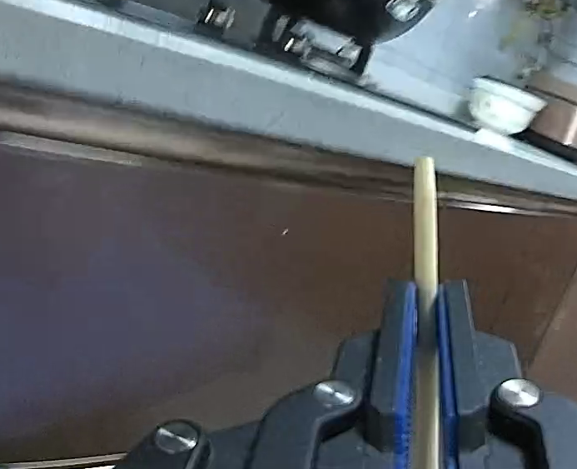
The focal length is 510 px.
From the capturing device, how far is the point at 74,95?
28.8cm

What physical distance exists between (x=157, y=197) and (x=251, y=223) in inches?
3.52

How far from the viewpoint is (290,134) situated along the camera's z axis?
15.19 inches

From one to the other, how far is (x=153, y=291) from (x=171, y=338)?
0.178ft

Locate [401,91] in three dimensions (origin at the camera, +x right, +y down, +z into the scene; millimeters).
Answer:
(279, -359, 1226)

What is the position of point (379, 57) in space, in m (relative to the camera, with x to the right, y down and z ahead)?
(0.206, -0.416, 1.145)

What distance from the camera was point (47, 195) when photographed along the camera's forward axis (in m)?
0.31

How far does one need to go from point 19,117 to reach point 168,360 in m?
0.24

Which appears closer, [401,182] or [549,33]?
[401,182]

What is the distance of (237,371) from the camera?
49.6cm

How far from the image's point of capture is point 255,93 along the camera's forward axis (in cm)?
35.1

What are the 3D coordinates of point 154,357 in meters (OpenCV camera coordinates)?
(-0.120, 0.107, 0.427)

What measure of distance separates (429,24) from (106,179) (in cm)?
107.9

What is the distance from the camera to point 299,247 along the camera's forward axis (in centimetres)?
46.3

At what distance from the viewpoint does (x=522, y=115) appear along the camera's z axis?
3.940 feet

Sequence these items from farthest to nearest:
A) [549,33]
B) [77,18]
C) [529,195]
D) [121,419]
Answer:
[549,33]
[529,195]
[121,419]
[77,18]

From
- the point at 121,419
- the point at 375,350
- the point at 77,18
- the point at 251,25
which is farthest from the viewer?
the point at 251,25

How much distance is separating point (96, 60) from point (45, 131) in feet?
0.18

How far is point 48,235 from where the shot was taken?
0.32 metres

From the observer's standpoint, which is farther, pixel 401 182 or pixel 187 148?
pixel 401 182

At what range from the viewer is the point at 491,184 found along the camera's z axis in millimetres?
597

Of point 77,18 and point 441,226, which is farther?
point 441,226

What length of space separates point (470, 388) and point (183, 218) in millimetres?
317
